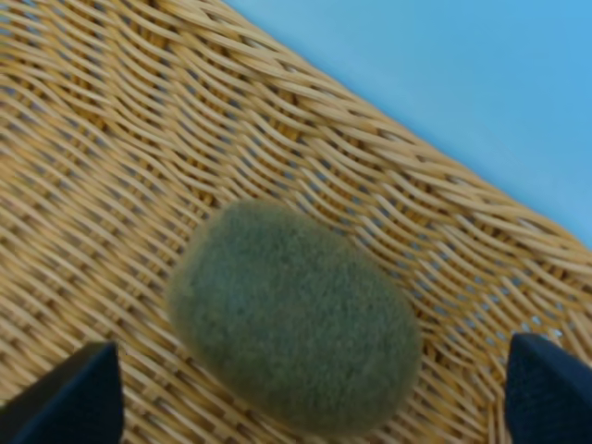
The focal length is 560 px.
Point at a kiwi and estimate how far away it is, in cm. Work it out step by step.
Pixel: (296, 314)
Edge pixels: (188, 246), (405, 397)
Span in the image = √((405 - 188)² + (397 - 246)²) = 264 px
Real span ≈ 7.4 cm
Distance from the camera = focal length × real span / span in the image = 560 × 7.4 / 264 = 15.7 cm
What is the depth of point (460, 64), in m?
0.159
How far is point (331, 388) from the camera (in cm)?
14.7
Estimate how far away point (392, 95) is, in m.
0.176
